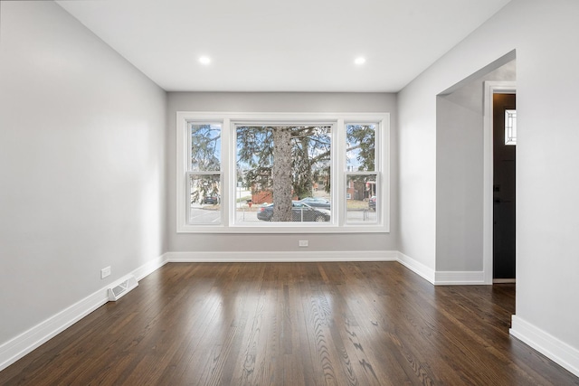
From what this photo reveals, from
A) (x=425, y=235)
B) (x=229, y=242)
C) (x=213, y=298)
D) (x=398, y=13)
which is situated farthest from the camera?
(x=229, y=242)

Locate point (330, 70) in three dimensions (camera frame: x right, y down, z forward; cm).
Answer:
(52, -155, 396)

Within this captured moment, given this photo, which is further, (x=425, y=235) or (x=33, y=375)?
(x=425, y=235)

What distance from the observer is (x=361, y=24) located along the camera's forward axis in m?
2.87

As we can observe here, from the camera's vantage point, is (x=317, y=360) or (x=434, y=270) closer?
(x=317, y=360)

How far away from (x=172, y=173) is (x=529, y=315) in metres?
4.60

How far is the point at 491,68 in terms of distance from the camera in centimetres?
290

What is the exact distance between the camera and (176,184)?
4887mm

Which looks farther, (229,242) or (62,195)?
(229,242)

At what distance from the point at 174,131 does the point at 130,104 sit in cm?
117

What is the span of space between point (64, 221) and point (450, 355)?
10.3 feet

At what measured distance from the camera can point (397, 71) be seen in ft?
13.2

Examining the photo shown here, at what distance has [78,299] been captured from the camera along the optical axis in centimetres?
277

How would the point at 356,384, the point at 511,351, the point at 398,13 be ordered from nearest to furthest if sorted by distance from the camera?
the point at 356,384 → the point at 511,351 → the point at 398,13

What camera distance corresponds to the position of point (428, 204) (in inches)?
154

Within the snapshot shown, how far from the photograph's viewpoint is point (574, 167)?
6.52ft

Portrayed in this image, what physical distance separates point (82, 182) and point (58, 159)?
36 cm

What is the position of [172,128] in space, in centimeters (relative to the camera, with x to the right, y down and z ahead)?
(-183, -100, 487)

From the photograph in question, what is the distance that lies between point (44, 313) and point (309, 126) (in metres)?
4.03

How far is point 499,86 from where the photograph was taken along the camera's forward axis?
373cm

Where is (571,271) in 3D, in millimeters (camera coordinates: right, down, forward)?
(1811, 506, 2006)

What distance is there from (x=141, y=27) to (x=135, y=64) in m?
0.99

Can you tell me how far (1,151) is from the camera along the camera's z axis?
2.01 m
